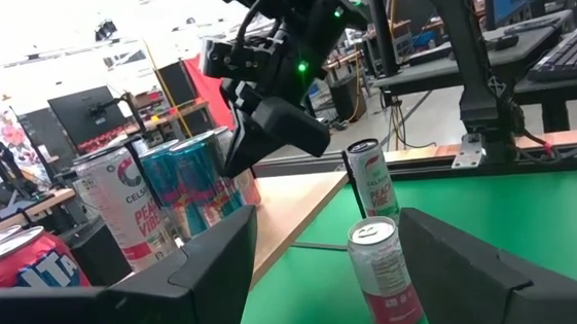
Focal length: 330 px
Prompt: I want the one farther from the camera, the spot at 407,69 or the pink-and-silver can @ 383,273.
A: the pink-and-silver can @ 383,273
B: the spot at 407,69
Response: B

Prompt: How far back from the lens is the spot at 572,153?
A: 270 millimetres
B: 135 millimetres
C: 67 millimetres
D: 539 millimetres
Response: D

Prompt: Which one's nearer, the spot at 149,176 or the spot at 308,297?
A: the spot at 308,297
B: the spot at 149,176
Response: B

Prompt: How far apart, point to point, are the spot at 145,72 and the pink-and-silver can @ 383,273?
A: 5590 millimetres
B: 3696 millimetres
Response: A

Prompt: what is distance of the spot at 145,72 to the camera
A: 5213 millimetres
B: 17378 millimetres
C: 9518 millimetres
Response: A

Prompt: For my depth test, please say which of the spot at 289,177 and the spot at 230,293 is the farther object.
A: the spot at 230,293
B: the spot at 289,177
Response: B

